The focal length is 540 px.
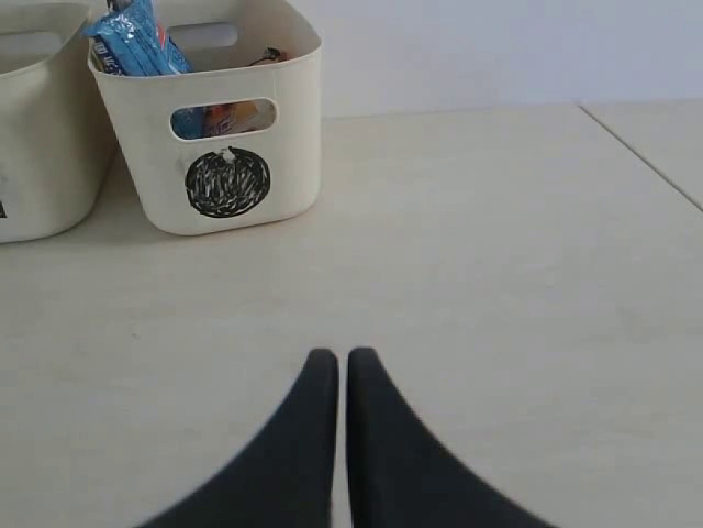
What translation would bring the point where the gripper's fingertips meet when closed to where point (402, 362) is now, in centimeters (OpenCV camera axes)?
(3.5, 4.7, 23.1)

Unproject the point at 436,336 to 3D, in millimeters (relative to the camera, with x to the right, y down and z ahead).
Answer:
(59, 65, 369)

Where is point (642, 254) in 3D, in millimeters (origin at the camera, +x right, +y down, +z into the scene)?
(234, 11, 437)

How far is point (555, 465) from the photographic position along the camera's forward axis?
29.3 centimetres

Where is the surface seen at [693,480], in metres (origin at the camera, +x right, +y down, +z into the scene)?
(0.179, 0.125, 0.284)

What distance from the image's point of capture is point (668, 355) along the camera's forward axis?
352mm

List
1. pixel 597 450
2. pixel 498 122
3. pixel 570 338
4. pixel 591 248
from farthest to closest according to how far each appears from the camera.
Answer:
1. pixel 498 122
2. pixel 591 248
3. pixel 570 338
4. pixel 597 450

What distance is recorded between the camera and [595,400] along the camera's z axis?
0.325 m

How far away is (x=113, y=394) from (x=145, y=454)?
0.171ft

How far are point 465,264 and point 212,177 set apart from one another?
0.212m

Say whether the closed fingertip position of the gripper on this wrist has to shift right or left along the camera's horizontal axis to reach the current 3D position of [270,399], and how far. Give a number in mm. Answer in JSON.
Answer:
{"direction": "left", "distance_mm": 47}

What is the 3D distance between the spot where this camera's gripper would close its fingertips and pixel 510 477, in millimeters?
209

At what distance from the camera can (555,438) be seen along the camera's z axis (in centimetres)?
30.6

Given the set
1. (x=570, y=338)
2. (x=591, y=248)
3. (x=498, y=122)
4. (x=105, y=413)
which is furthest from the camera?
(x=498, y=122)

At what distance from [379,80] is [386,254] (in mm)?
284

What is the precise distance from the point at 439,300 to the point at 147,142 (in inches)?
9.66

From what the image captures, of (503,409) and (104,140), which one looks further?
(104,140)

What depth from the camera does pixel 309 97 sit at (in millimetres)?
425

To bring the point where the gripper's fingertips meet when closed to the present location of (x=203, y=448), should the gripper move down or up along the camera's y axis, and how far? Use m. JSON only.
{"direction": "down", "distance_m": 0.084}

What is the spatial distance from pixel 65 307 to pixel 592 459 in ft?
1.188

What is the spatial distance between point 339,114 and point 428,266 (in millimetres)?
303

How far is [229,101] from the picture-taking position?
0.395m

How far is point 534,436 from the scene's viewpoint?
30.7 cm

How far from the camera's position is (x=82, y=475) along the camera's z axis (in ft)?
0.962

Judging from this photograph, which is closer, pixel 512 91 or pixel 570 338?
pixel 570 338

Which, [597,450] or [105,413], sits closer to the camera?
[597,450]

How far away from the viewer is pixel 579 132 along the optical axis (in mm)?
620
